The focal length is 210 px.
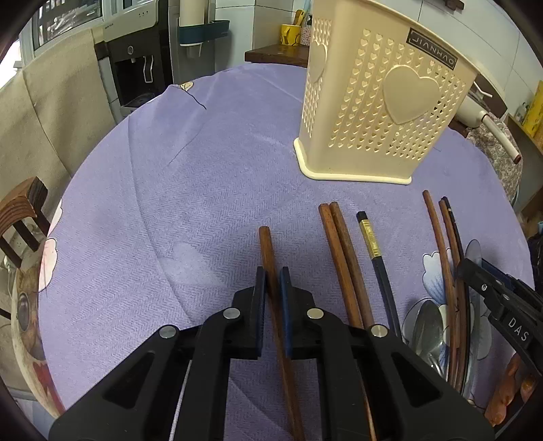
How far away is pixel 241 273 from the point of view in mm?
130

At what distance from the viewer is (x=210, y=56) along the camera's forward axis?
600mm

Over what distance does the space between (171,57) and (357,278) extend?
72.1 centimetres

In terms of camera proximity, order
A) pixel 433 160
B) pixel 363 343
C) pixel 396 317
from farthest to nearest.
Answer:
pixel 433 160 > pixel 396 317 > pixel 363 343

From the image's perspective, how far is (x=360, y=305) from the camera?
0.398 ft

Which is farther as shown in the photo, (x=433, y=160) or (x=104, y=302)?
(x=433, y=160)

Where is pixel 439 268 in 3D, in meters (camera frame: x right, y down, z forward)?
(0.152, 0.044, 0.139)

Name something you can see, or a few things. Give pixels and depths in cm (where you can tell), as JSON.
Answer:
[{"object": "water dispenser", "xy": [136, 58]}, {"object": "brown wooden chopstick", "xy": [268, 251], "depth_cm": 13.7}, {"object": "lilac flowered cloth", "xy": [204, 170], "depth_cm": 17.8}, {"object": "cream perforated utensil holder", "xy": [380, 112], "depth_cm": 12.5}]

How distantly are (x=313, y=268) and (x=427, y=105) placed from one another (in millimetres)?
158

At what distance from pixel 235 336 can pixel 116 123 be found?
988mm

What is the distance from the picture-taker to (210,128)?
21.5cm

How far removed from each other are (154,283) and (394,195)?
22.1cm

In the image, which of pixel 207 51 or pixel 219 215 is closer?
pixel 219 215

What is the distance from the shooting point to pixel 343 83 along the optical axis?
10.8 centimetres

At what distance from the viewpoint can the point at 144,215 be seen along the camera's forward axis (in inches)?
5.77

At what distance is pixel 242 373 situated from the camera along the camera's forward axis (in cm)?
9.5

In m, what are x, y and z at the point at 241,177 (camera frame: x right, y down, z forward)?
(-0.026, -0.036, 0.176)

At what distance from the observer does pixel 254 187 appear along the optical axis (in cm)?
17.1
